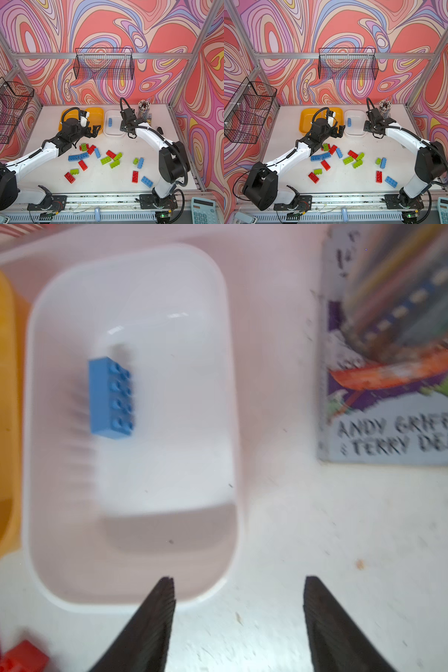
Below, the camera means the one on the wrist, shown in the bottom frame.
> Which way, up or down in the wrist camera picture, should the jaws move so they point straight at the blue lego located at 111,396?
Up
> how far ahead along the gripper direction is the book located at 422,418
11.3 cm
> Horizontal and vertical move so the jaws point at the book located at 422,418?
14.2 cm right, then 2.1 cm up
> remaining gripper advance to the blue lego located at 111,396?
15.5 cm
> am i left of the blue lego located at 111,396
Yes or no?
No
